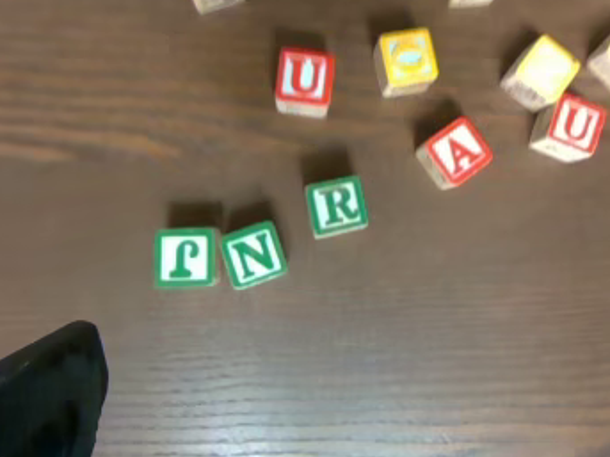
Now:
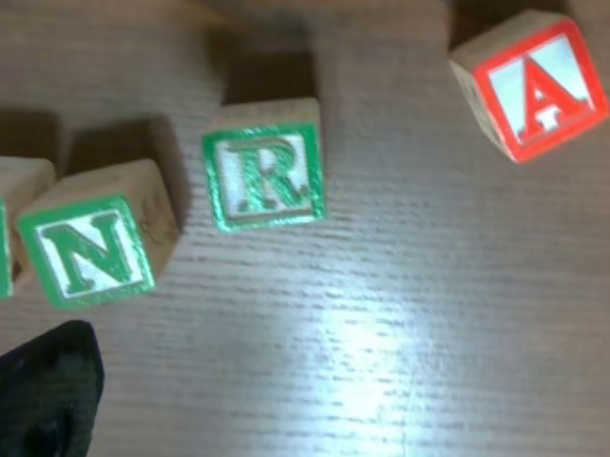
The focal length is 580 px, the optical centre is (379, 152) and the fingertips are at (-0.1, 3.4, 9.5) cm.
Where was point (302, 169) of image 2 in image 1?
[354, 201]
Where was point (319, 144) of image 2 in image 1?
[360, 187]
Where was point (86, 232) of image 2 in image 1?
[252, 244]
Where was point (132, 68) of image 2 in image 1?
[260, 176]
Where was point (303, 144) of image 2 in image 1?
[353, 188]
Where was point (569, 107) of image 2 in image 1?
[473, 157]
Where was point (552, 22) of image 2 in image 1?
[458, 120]
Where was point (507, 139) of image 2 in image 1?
[447, 176]
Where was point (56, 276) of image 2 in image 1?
[237, 270]
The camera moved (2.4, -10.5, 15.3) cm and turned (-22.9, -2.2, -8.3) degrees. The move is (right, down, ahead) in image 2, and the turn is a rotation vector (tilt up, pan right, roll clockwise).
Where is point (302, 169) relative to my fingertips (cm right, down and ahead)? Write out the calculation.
Same point in image 1: (354, 201)
Lens distortion: small
Corrected for the turn = (354, 201) rotated by (22.9, 2.2, 8.3) degrees = (386, -39)
Disparity in y = -39 - 169 = -208 px
Pixels from centre = -39 - 152 = -191 px
Depth = (focal length * move down - pixels from centre * move ahead) / disparity = (580 * (-10.5) - (-191) * 15.3) / (-208) = (-6090 - (-2922.3)) / (-208) = -3167.7 / (-208) = 15.2 cm
Right of the camera = (x - centre x) * depth / focal length = (302 - 379) * 15.2 / 580 = -2.0 cm
Down from the camera = (y - centre y) * depth / focal length = (169 - 152) * 15.2 / 580 = 0.4 cm
From the fingertips = (right, down, depth) - fingertips = (-2.0, 0.4, 15.2) - (-0.1, 3.4, 9.5) = (-1.9, -3.0, 5.7) cm
Between the fingers? no
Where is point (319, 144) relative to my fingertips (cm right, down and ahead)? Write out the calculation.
Same point in image 1: (360, 187)
Lens distortion: small
Corrected for the turn = (360, 187) rotated by (22.9, 2.2, 8.3) degrees = (395, -54)
Disparity in y = -54 - 144 = -198 px
Pixels from centre = -54 - 152 = -206 px
Depth = (focal length * move down - pixels from centre * move ahead) / disparity = (580 * (-10.5) - (-206) * 15.3) / (-198) = (-6090 - (-3151.8)) / (-198) = -2938.2 / (-198) = 14.8 cm
Right of the camera = (x - centre x) * depth / focal length = (319 - 379) * 14.8 / 580 = -1.5 cm
Down from the camera = (y - centre y) * depth / focal length = (144 - 152) * 14.8 / 580 = -0.2 cm
From the fingertips = (right, down, depth) - fingertips = (-1.5, -0.2, 14.8) - (-0.1, 3.4, 9.5) = (-1.4, -3.6, 5.3) cm
Between the fingers? no
